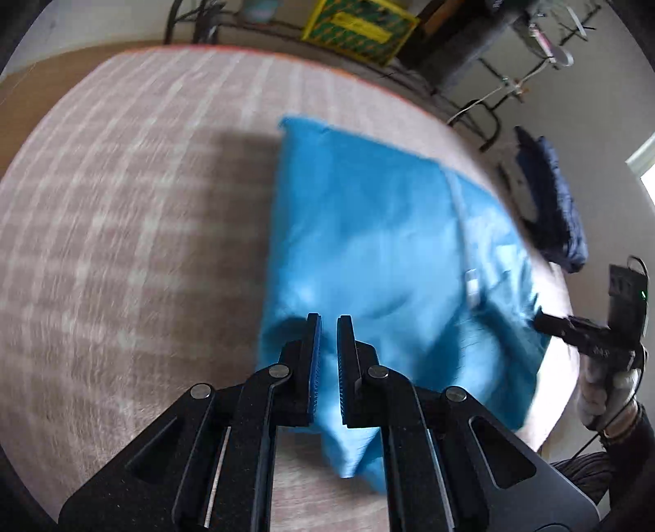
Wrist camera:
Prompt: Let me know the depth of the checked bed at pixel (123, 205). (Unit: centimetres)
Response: 13.2cm.

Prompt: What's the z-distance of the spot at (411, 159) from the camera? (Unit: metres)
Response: 0.198m.

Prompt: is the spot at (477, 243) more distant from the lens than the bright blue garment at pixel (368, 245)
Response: Yes.

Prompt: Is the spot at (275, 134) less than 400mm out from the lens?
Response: Yes.

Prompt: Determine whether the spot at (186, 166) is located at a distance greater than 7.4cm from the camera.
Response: Yes.

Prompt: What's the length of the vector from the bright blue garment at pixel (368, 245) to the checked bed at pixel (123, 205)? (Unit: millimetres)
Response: 174mm.

